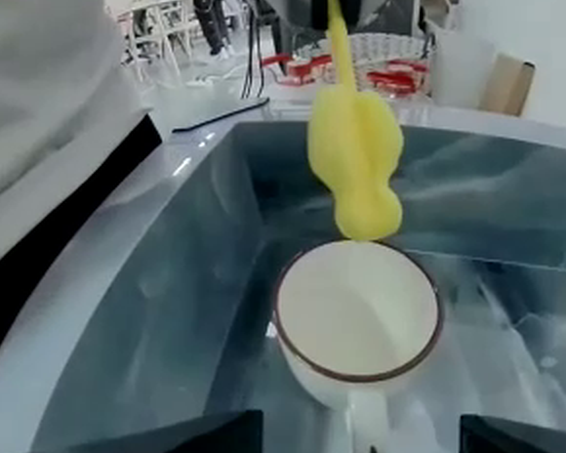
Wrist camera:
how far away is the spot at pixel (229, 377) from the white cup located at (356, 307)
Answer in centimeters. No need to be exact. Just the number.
14
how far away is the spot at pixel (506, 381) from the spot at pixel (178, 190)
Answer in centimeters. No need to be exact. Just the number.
26
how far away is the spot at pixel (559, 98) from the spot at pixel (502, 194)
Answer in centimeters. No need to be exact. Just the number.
52
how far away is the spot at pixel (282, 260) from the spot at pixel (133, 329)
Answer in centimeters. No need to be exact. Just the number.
16
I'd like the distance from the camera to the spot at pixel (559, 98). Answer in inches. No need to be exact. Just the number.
17
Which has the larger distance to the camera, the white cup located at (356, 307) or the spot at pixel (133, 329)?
spot at pixel (133, 329)
